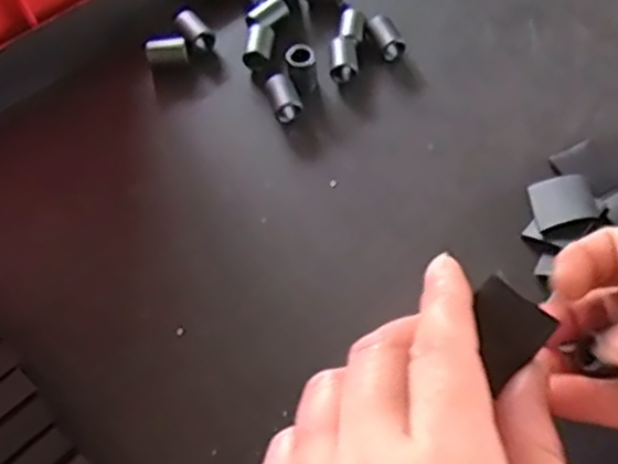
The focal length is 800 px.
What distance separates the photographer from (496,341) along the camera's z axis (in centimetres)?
22.9

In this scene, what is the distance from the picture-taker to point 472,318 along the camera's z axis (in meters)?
0.224

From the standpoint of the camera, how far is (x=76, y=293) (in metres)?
0.342

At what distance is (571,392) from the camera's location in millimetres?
253

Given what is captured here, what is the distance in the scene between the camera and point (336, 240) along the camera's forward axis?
1.164 feet

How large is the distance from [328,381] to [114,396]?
11.9cm

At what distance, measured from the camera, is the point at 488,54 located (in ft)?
1.335

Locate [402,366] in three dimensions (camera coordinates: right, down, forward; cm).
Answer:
(2.5, 3.6, 21.2)

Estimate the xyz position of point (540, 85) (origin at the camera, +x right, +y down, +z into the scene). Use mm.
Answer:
(115, -73, 393)

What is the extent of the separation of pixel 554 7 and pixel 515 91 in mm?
65

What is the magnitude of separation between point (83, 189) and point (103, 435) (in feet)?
0.404

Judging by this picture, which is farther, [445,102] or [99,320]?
[445,102]

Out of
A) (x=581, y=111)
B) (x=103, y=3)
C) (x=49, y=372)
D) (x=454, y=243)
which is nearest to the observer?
(x=49, y=372)

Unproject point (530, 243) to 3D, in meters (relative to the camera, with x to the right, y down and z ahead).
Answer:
(0.096, 0.005, 0.345)

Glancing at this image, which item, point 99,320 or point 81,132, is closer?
point 99,320

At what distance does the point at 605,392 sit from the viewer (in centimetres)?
25.6

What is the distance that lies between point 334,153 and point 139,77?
0.110 meters

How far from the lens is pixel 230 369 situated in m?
0.327

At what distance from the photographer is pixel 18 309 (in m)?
0.332

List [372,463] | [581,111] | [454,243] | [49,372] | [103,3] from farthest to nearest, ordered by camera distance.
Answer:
[103,3] → [581,111] → [454,243] → [49,372] → [372,463]

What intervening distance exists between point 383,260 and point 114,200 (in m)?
0.127

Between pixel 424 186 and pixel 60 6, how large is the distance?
0.208m
